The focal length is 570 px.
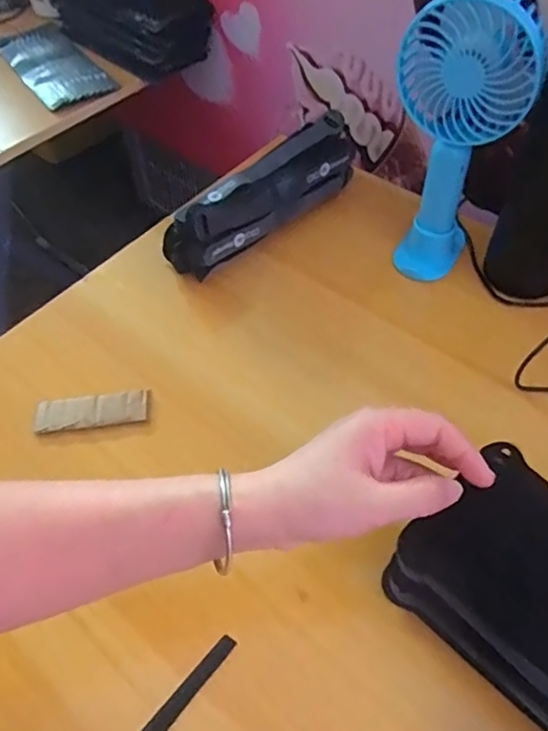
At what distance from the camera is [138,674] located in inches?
13.47

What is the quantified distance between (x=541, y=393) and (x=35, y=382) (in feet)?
1.433

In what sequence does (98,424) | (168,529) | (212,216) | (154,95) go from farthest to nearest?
(154,95) → (212,216) → (98,424) → (168,529)

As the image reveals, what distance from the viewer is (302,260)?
0.553m

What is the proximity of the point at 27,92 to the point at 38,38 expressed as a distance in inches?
5.00

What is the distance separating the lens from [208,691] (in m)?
0.335

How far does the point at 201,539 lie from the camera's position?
0.288m

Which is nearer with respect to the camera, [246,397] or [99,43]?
[246,397]

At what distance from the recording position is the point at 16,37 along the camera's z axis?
785mm

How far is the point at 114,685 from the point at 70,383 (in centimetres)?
27.5

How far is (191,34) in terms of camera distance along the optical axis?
2.368 ft

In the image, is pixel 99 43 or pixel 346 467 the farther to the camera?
pixel 99 43

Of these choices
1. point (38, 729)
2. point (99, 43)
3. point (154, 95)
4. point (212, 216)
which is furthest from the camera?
point (154, 95)

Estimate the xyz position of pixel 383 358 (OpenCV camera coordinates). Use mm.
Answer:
(92, -6, 480)

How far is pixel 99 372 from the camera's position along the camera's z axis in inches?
21.24

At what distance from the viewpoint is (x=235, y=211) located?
508 millimetres

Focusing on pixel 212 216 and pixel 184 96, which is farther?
pixel 184 96

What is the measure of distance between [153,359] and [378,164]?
36.2 cm

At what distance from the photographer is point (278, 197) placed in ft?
1.753

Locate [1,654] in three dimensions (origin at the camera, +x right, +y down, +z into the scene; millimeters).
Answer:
(-167, 178, 349)

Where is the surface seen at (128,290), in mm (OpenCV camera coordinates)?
(-140, -72, 547)

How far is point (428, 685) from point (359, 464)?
0.528 ft

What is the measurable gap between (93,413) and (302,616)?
0.704 ft
